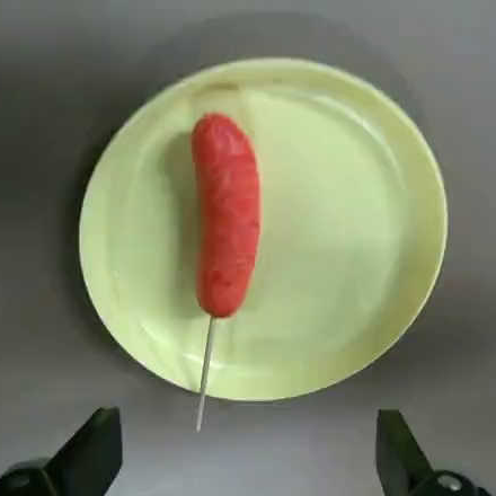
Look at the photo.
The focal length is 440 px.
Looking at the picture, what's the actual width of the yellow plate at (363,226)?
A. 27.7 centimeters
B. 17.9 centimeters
B. 17.9 centimeters
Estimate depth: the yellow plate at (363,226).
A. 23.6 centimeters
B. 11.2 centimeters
A. 23.6 centimeters
